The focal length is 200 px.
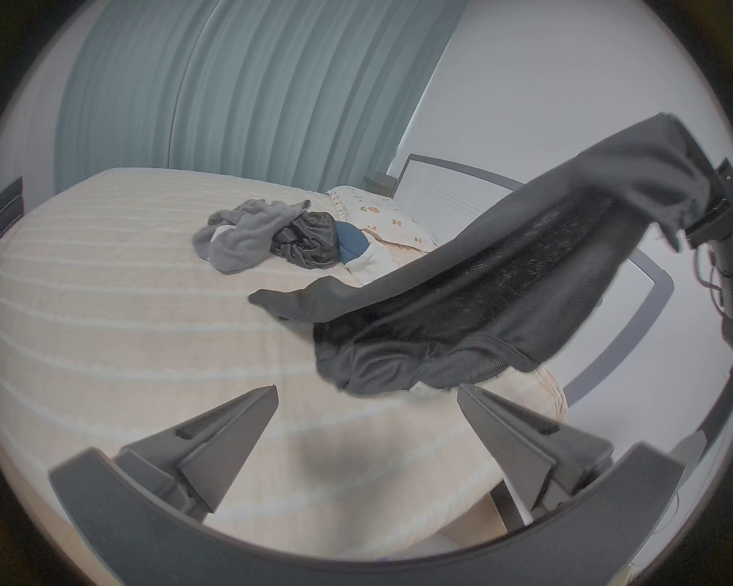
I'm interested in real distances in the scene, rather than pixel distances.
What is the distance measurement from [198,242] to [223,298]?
178 mm

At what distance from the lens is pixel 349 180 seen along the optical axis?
5.007ft

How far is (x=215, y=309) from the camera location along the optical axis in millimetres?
269

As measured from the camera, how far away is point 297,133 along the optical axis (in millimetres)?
1124

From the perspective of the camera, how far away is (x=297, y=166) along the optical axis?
128.0cm

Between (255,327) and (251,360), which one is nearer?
(251,360)

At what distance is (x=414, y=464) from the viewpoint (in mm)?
194

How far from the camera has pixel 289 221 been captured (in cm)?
44.9

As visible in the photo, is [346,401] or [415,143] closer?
[346,401]

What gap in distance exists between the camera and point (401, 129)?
1.305 meters

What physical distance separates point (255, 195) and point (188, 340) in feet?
2.503

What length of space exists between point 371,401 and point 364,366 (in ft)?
0.209

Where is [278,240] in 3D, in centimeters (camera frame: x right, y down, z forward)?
(-20.1, -12.2, 43.1)

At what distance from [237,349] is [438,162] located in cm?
119.2

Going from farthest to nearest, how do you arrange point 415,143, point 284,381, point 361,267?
point 415,143, point 361,267, point 284,381

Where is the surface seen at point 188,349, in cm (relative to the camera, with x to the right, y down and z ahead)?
(-23.4, 7.6, 20.3)

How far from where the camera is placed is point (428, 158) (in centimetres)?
99.9

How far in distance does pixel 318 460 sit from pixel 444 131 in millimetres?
1442

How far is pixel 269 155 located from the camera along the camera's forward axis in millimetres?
1163

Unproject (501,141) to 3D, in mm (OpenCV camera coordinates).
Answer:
(577, -642, 604)

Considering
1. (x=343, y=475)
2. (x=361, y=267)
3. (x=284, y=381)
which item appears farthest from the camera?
(x=361, y=267)

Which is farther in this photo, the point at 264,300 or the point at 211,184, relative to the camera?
the point at 211,184

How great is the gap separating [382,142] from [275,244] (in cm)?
147.9
